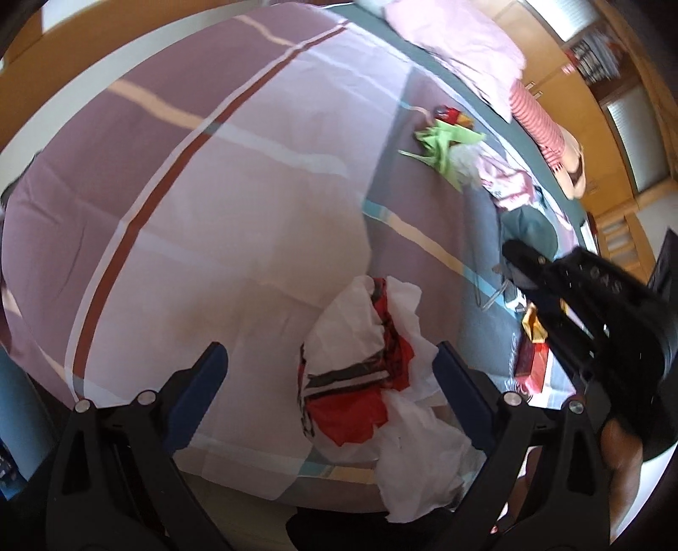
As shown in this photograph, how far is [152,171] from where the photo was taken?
0.136 meters

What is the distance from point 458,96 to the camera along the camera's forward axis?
1.356ft

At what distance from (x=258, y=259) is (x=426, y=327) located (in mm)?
138

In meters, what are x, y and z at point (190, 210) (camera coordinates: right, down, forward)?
(-0.087, -0.039, 0.143)

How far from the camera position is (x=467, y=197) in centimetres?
27.6

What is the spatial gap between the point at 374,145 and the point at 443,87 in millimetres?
345

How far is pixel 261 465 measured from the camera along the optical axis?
0.119 meters

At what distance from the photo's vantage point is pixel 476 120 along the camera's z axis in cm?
40.7

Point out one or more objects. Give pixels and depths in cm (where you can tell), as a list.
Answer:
- striped doll (536,115)
- white plastic bag (382,382): 11.2 cm

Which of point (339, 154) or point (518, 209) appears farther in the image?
point (339, 154)

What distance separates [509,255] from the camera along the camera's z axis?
5.83 inches

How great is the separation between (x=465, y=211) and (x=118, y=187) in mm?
327

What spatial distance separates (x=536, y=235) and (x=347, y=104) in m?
0.220

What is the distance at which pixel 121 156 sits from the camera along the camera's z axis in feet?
0.410

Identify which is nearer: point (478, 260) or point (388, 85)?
point (478, 260)

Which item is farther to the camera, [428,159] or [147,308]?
[428,159]

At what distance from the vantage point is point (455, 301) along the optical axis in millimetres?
216

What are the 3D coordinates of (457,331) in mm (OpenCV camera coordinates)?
(116, 52, 209)
